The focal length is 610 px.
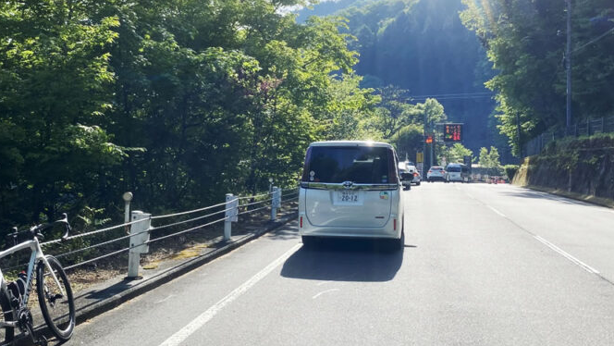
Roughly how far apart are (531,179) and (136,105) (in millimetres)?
39466

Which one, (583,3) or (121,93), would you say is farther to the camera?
(583,3)

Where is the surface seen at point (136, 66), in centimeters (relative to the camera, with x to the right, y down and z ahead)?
(-370, -232, 1321)

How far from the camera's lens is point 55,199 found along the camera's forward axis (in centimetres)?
1252

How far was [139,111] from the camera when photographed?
1529 centimetres

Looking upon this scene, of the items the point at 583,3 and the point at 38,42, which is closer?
the point at 38,42

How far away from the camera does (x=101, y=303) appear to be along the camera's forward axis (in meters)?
6.82

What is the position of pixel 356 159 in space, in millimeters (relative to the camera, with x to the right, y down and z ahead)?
(885, -243, 10858)

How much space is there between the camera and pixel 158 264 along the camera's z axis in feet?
31.6

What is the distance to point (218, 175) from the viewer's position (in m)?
17.7

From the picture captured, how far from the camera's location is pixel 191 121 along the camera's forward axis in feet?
55.1

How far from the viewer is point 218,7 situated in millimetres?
17650

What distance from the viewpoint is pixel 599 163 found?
29.9 metres

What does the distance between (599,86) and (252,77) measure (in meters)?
28.4

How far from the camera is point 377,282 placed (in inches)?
329

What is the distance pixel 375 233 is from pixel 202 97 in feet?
23.2

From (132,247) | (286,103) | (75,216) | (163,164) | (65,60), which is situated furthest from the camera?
(286,103)

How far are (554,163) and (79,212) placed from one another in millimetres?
33688

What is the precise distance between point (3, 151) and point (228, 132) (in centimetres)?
774

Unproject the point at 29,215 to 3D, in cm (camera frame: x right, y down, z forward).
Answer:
(-537, 81, 1194)

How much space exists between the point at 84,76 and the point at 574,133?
34357 millimetres

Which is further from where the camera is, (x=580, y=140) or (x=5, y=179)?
(x=580, y=140)

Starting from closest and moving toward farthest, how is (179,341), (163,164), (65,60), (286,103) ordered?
(179,341) → (65,60) → (163,164) → (286,103)
